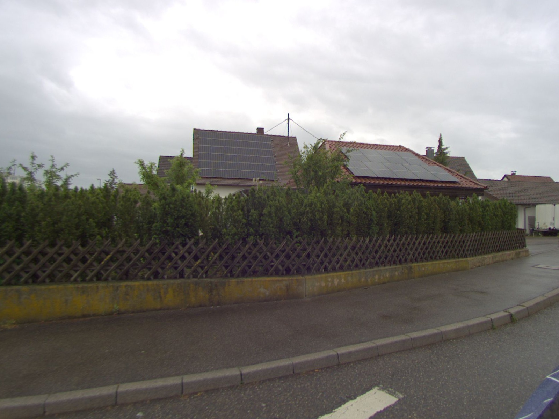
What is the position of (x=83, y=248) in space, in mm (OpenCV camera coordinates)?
(-2659, 510, 4714)

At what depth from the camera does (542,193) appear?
30.1 meters

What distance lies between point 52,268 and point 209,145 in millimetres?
25183

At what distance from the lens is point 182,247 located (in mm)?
5097

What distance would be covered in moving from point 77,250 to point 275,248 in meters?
2.82

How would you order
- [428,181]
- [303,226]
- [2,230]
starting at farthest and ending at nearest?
[428,181] → [303,226] → [2,230]

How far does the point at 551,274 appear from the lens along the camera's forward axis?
7610 millimetres

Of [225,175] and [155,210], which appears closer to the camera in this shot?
[155,210]

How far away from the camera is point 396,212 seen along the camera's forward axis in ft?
24.4

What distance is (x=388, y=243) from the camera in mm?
6857

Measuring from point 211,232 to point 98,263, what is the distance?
1.63 meters

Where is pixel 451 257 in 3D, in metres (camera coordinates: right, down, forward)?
(4.03, 1.09, 8.13)

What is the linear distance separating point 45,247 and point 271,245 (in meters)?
3.11

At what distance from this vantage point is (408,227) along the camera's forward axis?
7.48 m

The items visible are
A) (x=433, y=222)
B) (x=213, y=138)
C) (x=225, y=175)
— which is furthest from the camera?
(x=213, y=138)

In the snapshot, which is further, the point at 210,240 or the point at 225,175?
the point at 225,175

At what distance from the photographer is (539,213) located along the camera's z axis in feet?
90.1

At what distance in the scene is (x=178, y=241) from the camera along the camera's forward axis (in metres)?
5.09

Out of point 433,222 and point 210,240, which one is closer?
point 210,240

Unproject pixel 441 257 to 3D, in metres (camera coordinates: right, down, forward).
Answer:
(3.89, 1.11, 8.34)

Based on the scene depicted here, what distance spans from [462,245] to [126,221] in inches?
292

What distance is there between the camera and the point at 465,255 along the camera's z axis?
8.47 metres

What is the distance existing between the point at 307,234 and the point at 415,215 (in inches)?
113
